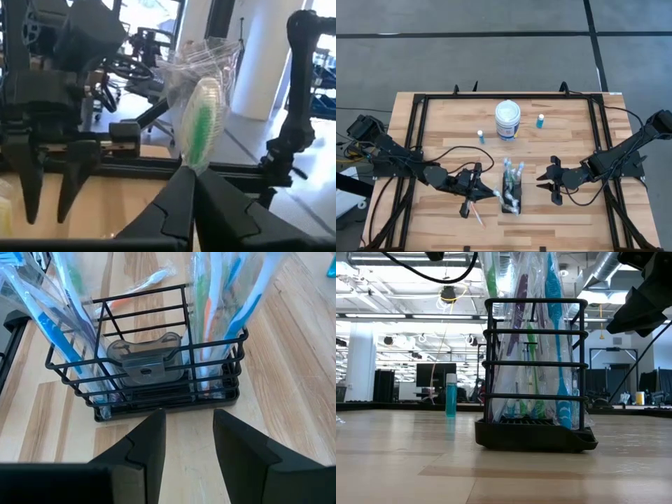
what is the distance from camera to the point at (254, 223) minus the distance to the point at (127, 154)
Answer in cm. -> -28.6 centimetres
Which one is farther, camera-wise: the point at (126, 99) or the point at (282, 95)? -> The point at (282, 95)
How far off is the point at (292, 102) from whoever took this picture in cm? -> 65.8 centimetres
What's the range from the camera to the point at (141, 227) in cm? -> 6.2 centimetres
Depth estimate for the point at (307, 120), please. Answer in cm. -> 65.9 centimetres
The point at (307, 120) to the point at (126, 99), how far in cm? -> 303.0 centimetres
